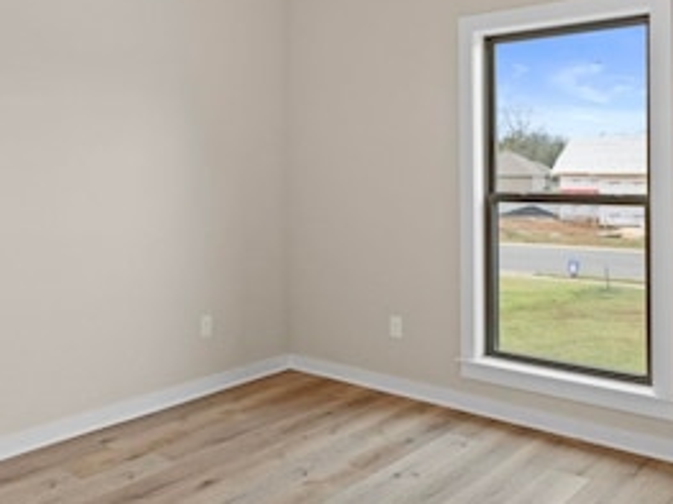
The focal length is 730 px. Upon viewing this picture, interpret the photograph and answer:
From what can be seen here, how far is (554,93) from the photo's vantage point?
155 inches

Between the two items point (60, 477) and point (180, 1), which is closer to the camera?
point (60, 477)

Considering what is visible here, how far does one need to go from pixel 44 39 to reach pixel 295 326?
243cm

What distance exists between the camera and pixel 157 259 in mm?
4087

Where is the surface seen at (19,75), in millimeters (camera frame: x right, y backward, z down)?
(-1510, -3340, -846)

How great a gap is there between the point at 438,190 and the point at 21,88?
7.45 ft

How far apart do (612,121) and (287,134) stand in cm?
205

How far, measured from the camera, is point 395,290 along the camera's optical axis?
4.42 meters

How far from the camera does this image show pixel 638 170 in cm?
369

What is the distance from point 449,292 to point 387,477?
48.1 inches

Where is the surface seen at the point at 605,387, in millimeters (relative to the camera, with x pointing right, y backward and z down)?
(1297, -3686, 638)

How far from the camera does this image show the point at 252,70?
4538 mm

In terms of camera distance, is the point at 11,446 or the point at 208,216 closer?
the point at 11,446

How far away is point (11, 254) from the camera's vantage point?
3.41 m

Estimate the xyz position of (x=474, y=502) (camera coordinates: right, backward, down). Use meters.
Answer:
(0.55, -3.10, 1.00)

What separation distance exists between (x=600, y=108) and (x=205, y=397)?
107 inches

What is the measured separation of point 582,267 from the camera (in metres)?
3.99

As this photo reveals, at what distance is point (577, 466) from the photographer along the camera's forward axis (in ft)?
11.3

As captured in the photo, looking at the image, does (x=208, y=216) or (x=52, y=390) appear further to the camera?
(x=208, y=216)

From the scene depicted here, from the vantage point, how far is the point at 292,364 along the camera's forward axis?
16.3 feet

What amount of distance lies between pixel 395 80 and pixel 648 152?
147cm
